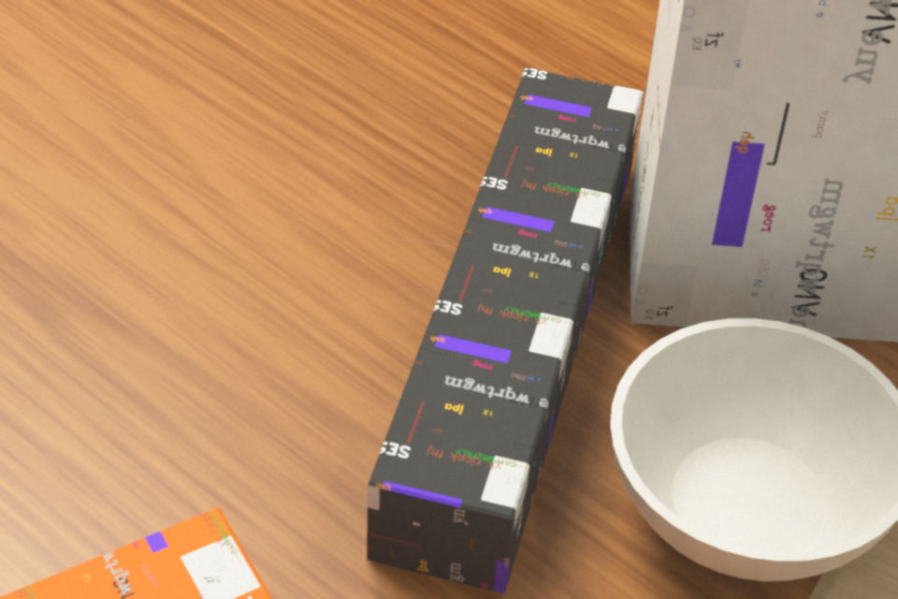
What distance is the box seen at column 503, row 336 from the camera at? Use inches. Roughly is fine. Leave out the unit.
21
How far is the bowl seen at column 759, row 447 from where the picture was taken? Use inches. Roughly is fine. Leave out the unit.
22
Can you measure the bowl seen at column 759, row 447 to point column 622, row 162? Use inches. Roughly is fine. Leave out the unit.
4
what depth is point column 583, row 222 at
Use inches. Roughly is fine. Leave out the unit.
22
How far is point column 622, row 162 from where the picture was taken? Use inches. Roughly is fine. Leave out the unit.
23
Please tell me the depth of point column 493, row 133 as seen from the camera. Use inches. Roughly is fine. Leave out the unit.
26
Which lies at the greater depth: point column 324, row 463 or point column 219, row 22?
point column 219, row 22
